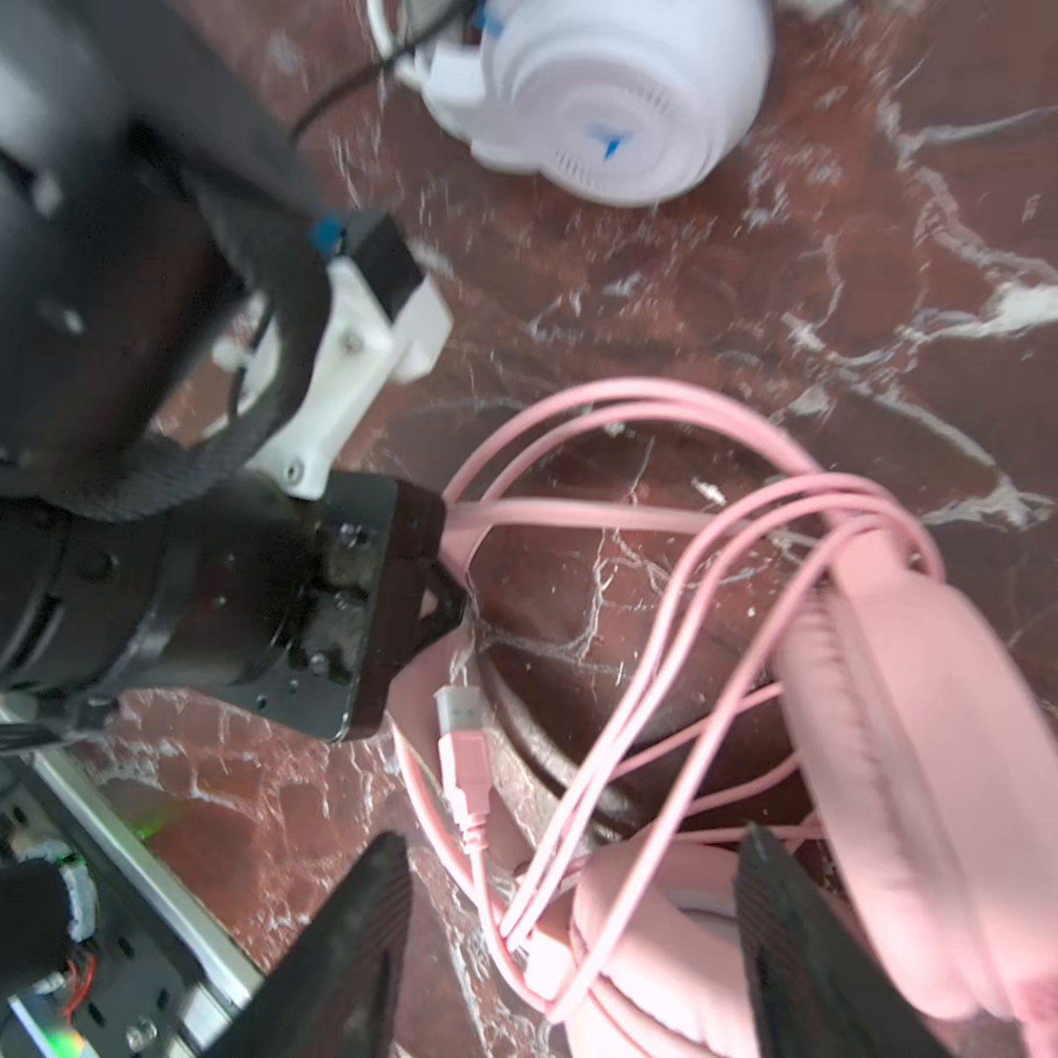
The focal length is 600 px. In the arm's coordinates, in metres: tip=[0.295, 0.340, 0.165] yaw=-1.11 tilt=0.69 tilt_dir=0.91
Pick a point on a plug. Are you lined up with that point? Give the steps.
Plug: at (463, 724)
Spot straight below the gripper: (691, 708)
Gap right in the picture ~ -0.067 m
Gap up in the picture ~ 0.001 m
Picture right, in the arm's axes = (cos(yaw), sin(yaw)) = (cos(-1.11), sin(-1.11)) = (0.445, -0.896)
Picture up, in the arm's axes = (-sin(yaw), cos(yaw)) = (0.896, 0.445)
Move = gap right * picture right + gap up * picture up = -0.067 * (0.445, -0.896) + 0.001 * (0.896, 0.445) = (-0.029, 0.060) m
Goal = tip + move = (0.295, 0.340) + (-0.029, 0.060) = (0.266, 0.400) m
Length of the move = sqrt((-0.029)**2 + 0.060**2) = 0.067 m
Lined up (within 0.02 m)? 0.067 >= 0.02, so no
